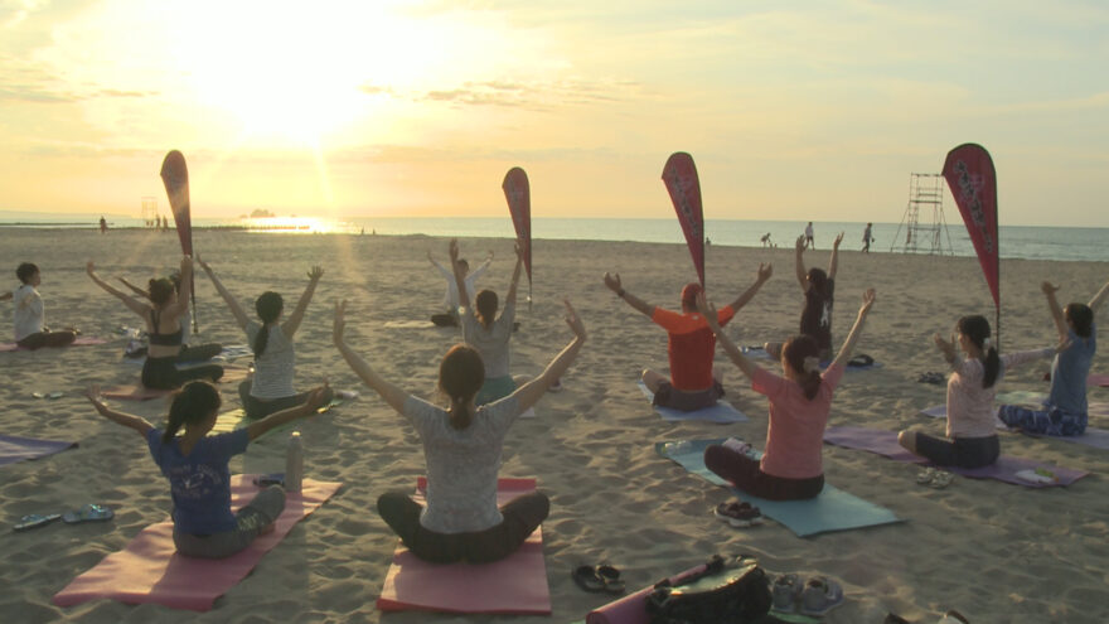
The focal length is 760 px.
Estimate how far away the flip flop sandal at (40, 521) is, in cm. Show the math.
Opposite edges: (12, 527), (61, 515)
True size ≈ 32.9 cm
Apparent size = √((61 − 12)² + (527 − 515)²) = 50 px
Depth = focal length × true size ÷ apparent size = 760 × 32.9 ÷ 50 = 500.1 cm
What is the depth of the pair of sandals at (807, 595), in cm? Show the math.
Opposite edges: (771, 593), (844, 598)
True size ≈ 38.0 cm
Apparent size = √((844 − 771)² + (598 − 593)²) = 73 px
Depth = focal length × true size ÷ apparent size = 760 × 38.0 ÷ 73 = 395.6 cm
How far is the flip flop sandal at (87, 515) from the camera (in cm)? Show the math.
Opposite edges: (60, 516), (113, 511)
True size ≈ 35.4 cm
Apparent size = √((113 − 60)² + (516 − 511)²) = 53 px
Depth = focal length × true size ÷ apparent size = 760 × 35.4 ÷ 53 = 507.6 cm
